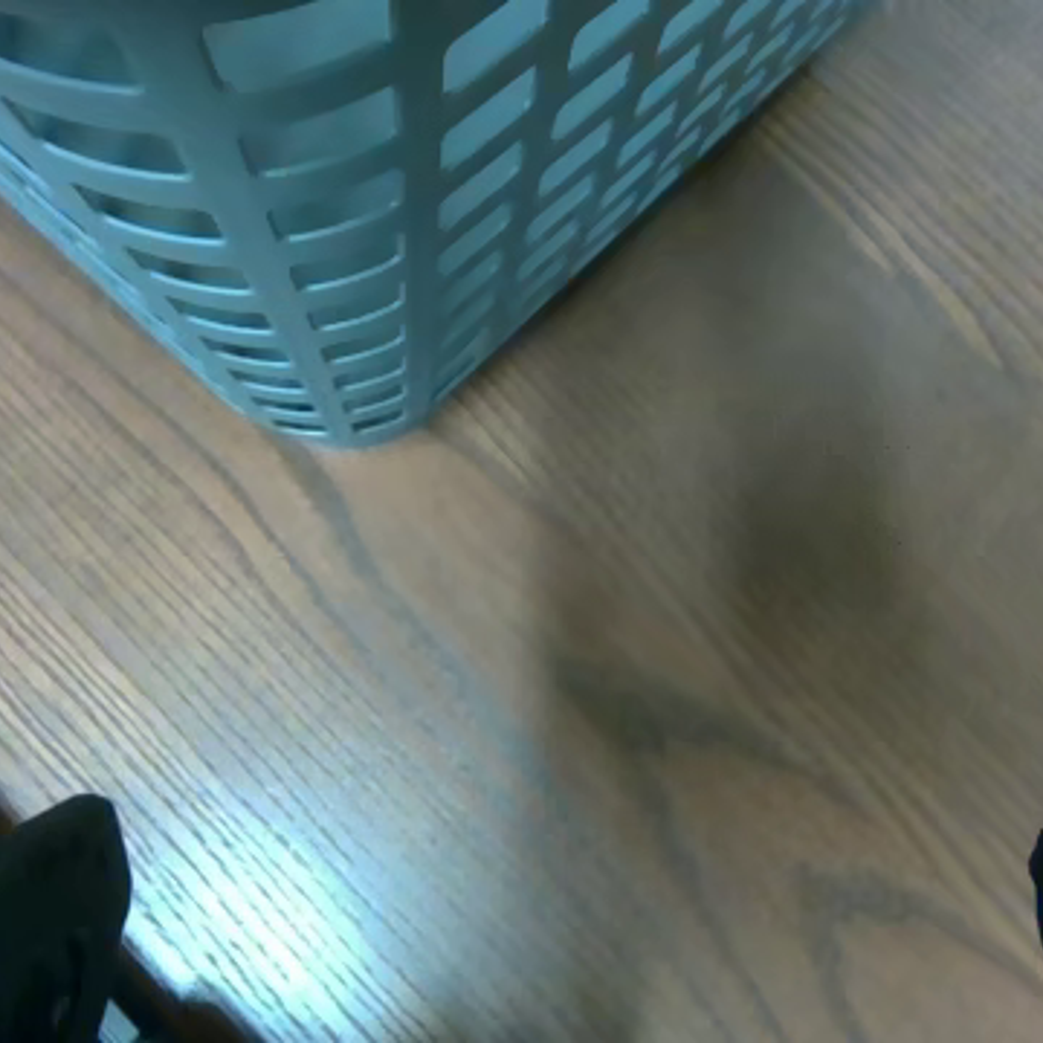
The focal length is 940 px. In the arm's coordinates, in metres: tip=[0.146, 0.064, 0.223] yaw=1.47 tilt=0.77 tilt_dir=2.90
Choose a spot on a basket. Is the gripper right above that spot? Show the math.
Basket: pixel (325, 175)
Spot straight below the gripper: (478, 830)
Error right in the picture ≈ -0.037 m
Error up in the picture ≈ 0.107 m
Picture right, in the arm's axes = (cos(yaw), sin(yaw)) = (cos(1.47), sin(1.47)) = (0.101, 0.995)
Picture up, in the arm's axes = (-sin(yaw), cos(yaw)) = (-0.995, 0.101)
Move = error right * picture right + error up * picture up = -0.037 * (0.101, 0.995) + 0.107 * (-0.995, 0.101) = (-0.110, -0.026) m
Target = tip + move = (0.146, 0.064) + (-0.110, -0.026) = (0.036, 0.038) m
Distance to move = sqrt((-0.110)^2 + (-0.026)^2) = 0.113 m
Lined up (within 0.02 m)? 0.113 >= 0.02, so no
